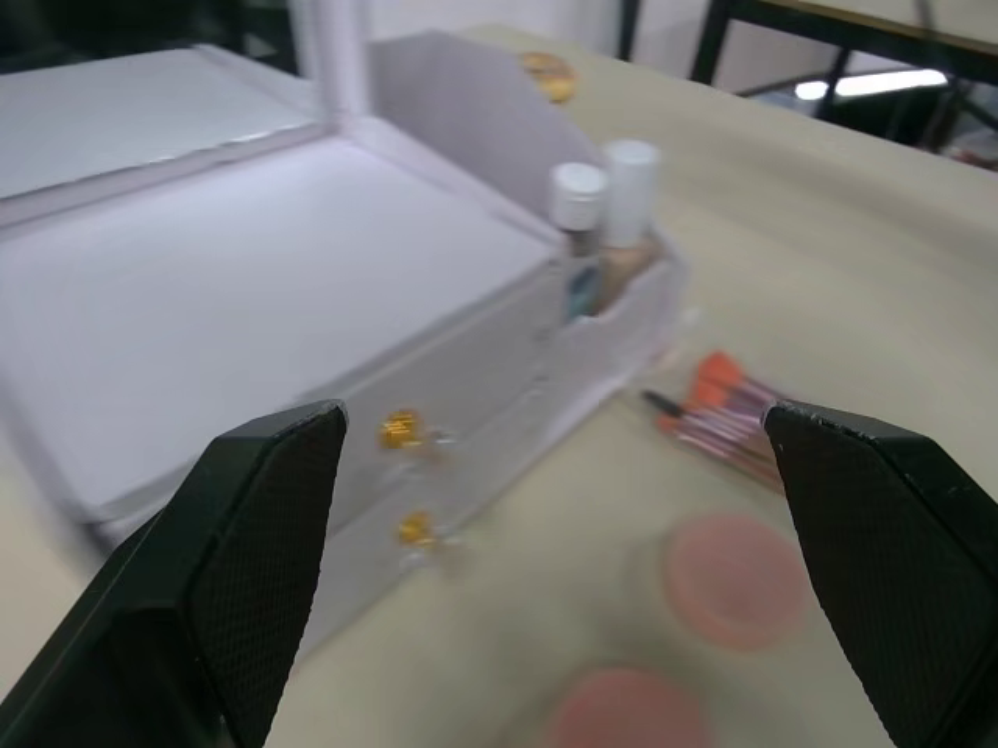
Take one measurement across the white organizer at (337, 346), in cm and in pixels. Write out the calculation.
Real span ≈ 17.7 cm
Endpoints: (178, 160), (478, 509)
Span in pixels = √((478 − 178)² + (509 − 160)²) = 460 px
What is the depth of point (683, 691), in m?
0.22
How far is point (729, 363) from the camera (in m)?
0.34
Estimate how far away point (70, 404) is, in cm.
14.4
